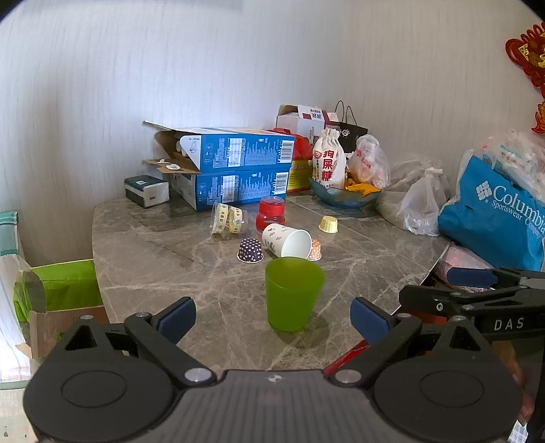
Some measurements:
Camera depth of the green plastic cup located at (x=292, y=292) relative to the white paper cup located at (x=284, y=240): closer.
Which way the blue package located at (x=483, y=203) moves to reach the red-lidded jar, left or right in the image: left.
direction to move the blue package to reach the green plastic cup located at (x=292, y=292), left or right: left
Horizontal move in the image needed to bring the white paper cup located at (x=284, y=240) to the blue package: right.
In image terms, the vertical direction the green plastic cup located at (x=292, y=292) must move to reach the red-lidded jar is up.
